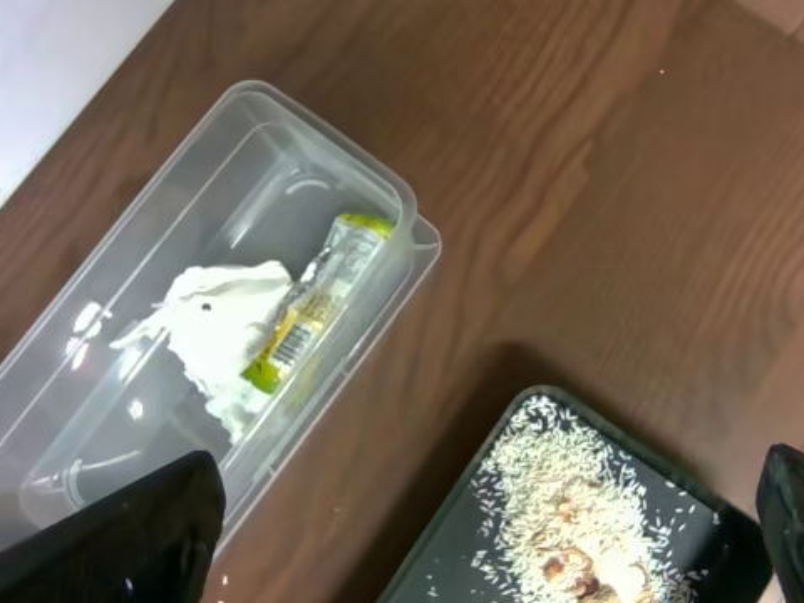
Query: The black tray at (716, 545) — how far ahead of the fingertips along the approach axis in inches? No need to be exact. Number only.
Result: 7
Query: State the lateral offset of the black tray with respect to the gripper tips. [inches] No need to be exact. Number only. Count right as positive.
Result: +6
Query: From the gripper's perspective, how far above or below its aim is the black tray in inches? No need to be exact. Number only. Positive means up.
Result: -9
